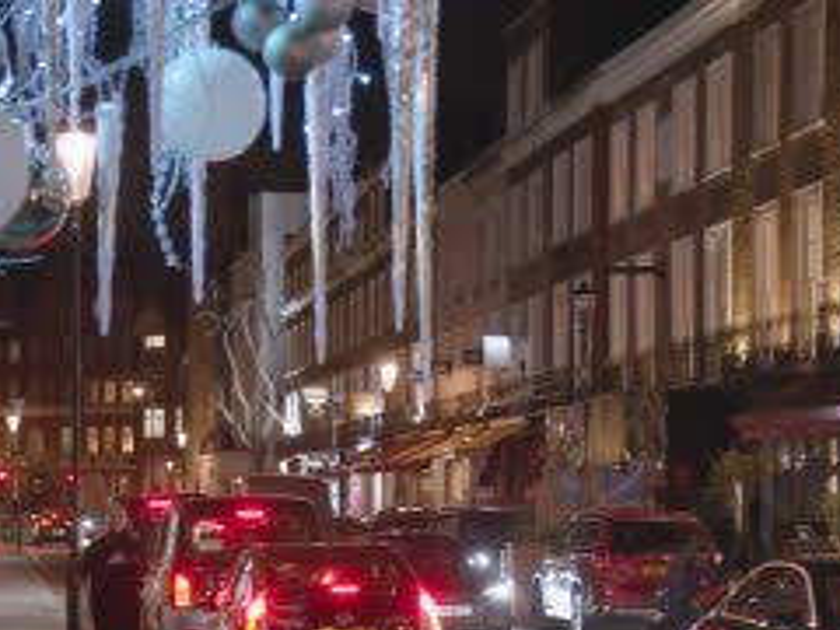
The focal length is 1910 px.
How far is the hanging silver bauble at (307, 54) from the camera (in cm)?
631.6
